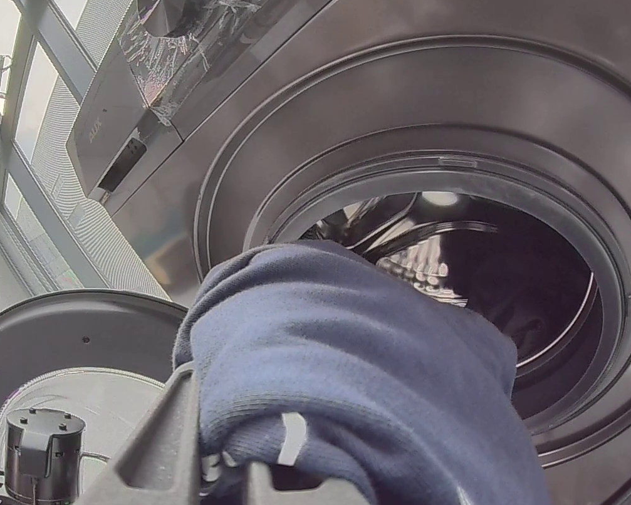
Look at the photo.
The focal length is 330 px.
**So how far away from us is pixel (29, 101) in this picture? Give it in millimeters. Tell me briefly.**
The distance from the camera to pixel (29, 101) is 1402 mm.

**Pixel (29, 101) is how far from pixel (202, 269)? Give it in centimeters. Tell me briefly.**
Between pixel (202, 269) and pixel (29, 101), the distance is 222.6 cm.

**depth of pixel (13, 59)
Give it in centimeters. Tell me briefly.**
The distance from the camera to pixel (13, 59) is 116.4 cm.

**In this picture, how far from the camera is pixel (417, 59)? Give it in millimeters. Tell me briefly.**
From the lens, pixel (417, 59) is about 156 mm away.

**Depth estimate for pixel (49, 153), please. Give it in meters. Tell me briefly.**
Pixel (49, 153) sits 1.629 m from the camera.

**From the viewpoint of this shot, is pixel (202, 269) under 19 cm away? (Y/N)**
N.

